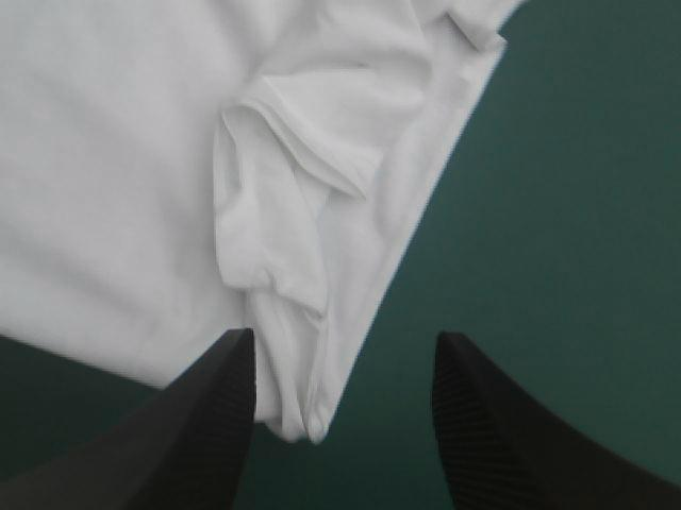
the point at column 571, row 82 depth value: 28.8 cm
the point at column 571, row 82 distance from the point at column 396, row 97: 9.6 cm
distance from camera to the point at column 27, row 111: 27.0 cm
